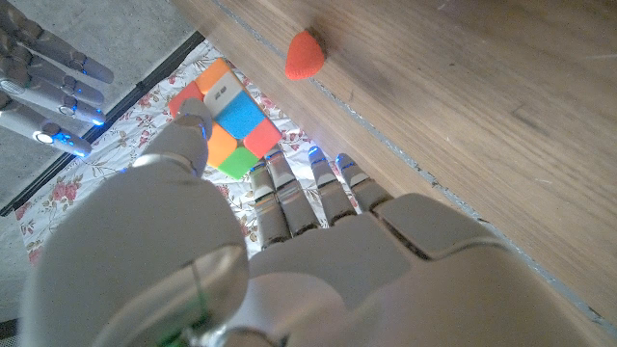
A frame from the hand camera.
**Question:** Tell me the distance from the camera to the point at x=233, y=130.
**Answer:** 146 millimetres

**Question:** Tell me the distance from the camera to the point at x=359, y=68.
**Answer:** 216 millimetres

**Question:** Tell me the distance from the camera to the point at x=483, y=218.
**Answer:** 232 millimetres

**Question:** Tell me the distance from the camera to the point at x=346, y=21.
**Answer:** 184 millimetres

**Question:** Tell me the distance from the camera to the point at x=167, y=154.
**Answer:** 78 millimetres

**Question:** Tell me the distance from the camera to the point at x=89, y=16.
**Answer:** 592 millimetres

